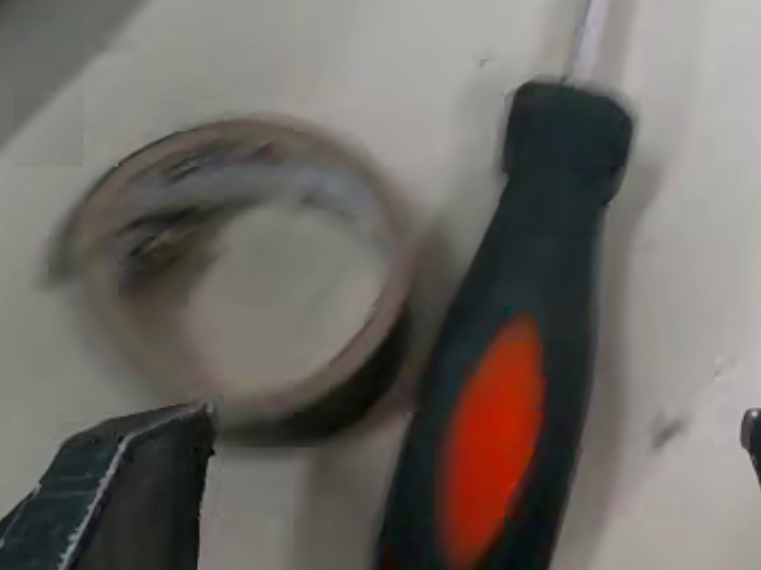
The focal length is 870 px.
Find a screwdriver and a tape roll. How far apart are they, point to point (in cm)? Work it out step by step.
Screwdriver: at (481, 487), depth ~ 12.2 cm
Tape roll: at (139, 237), depth ~ 14.0 cm
Gap in the image plane ~ 6.7 cm
Depth gap = 14.0 - 12.2 = 1.8 cm
Straight-line distance = sqrt(gap in the image plane**2 + depth gap**2) = sqrt(6.7**2 + 1.8**2) = 6.9 cm
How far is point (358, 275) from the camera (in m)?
0.138
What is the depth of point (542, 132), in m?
0.144
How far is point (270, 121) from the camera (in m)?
0.142
